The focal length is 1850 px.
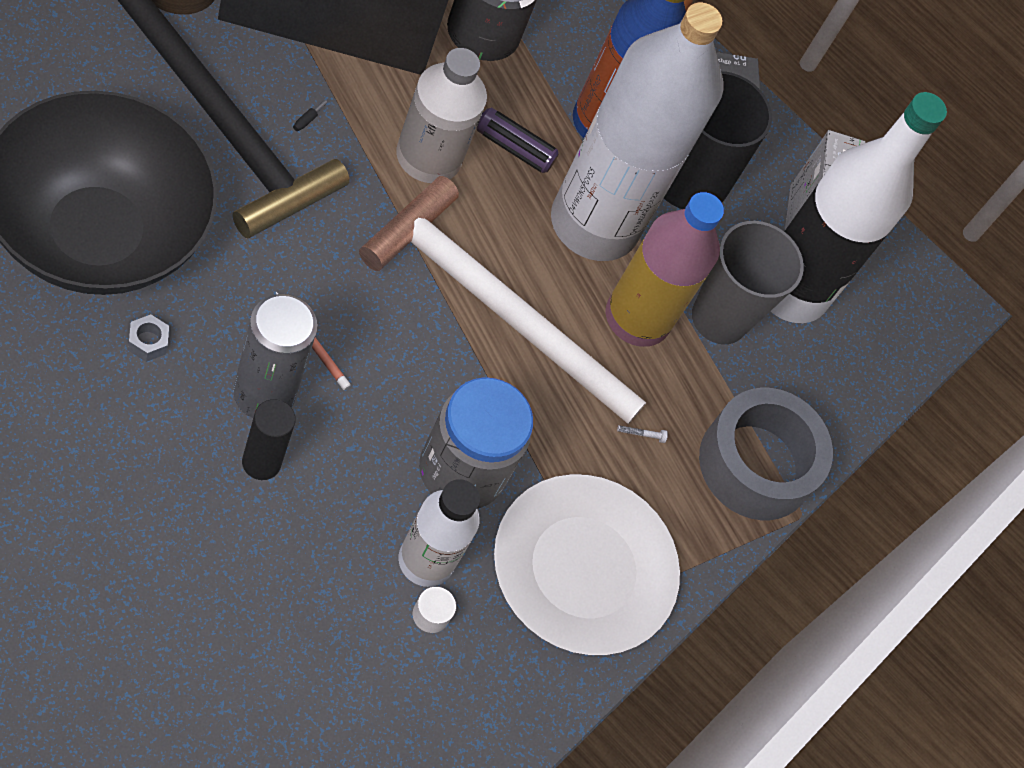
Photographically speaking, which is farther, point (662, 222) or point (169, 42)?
point (169, 42)

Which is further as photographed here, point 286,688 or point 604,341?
point 604,341

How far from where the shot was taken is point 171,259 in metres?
1.591

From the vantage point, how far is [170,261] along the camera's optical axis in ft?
5.213

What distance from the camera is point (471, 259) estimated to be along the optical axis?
5.461 feet

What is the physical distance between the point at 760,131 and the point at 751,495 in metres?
0.353

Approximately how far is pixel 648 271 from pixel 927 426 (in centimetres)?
125.0

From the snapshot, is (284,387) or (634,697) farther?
(634,697)

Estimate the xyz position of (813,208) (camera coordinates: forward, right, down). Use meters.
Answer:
(1.633, 0.265, -0.155)

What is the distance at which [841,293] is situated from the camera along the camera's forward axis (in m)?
1.778

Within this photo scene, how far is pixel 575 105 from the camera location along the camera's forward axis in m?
1.792

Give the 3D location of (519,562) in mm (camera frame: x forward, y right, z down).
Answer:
(1558, 6, 150)

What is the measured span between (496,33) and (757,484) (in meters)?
0.499

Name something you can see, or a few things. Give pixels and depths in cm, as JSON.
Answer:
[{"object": "bottle", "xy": [442, 117], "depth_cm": 163.0}]

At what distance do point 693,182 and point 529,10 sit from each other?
0.224 m

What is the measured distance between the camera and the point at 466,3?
1740 millimetres

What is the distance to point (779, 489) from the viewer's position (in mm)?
1607

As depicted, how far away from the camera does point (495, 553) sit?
155.2 centimetres
